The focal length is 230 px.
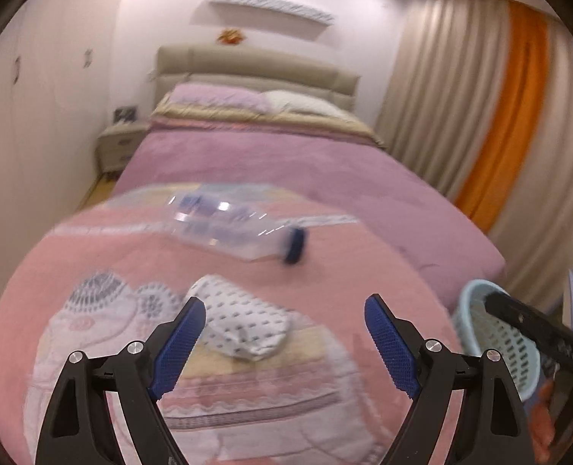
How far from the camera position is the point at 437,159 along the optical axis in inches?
65.81

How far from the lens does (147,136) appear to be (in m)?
1.060

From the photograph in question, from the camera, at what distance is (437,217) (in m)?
0.939

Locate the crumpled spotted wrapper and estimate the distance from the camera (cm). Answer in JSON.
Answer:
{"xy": [245, 322], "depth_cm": 17.2}

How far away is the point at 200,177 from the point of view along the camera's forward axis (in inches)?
30.17

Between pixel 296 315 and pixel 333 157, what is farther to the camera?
pixel 333 157

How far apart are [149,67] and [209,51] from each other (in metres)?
0.563

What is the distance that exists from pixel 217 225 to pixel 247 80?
6.207 feet

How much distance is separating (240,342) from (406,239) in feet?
2.318

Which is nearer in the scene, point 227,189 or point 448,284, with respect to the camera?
point 227,189

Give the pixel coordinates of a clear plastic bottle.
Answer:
(232, 229)

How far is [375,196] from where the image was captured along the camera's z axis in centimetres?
92.1

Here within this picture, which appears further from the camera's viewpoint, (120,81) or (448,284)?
(120,81)

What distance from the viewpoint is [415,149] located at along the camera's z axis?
190.5cm

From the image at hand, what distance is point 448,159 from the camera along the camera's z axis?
1.612 m

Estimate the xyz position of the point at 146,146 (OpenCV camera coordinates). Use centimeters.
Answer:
(-68.1, -42.1, 93.4)

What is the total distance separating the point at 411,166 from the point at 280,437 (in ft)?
7.788

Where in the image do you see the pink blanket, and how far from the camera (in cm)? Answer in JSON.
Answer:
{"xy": [343, 267], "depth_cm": 26.3}

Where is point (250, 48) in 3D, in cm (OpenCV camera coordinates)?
(-30.6, -158.5, 152.5)

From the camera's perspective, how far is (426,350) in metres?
0.063
